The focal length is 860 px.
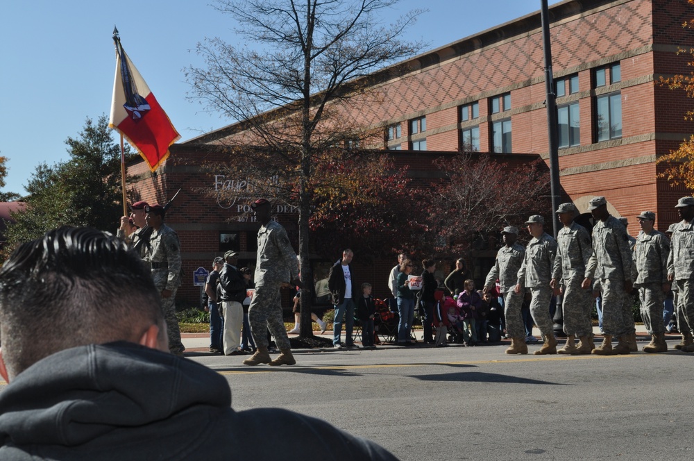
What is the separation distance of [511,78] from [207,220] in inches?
536

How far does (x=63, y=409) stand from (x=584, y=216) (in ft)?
85.1

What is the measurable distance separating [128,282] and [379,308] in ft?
54.2

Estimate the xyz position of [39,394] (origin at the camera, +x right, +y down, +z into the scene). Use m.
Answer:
(-0.52, 0.28, 1.46)

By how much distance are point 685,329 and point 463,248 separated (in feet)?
48.7

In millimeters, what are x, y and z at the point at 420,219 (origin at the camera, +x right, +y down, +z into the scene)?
(2214, -343, 25781)

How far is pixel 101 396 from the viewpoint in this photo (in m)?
1.42

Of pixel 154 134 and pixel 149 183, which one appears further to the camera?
pixel 149 183

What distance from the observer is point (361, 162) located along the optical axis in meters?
21.7

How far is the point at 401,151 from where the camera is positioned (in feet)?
96.9

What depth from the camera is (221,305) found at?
610 inches

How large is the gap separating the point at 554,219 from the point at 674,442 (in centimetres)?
1329

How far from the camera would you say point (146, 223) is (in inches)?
409

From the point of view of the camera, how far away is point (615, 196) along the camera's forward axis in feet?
97.9

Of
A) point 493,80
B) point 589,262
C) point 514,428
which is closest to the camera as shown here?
point 514,428

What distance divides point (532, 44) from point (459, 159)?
6.22m

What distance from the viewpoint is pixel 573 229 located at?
12469 mm

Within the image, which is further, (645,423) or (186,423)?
(645,423)

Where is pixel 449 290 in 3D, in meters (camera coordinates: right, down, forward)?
(2.19, 1.28, 18.38)

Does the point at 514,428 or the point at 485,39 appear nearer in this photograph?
the point at 514,428

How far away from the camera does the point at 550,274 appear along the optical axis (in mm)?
12562

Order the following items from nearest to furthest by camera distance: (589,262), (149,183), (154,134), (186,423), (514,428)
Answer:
(186,423)
(514,428)
(589,262)
(154,134)
(149,183)

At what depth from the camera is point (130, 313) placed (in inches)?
63.7
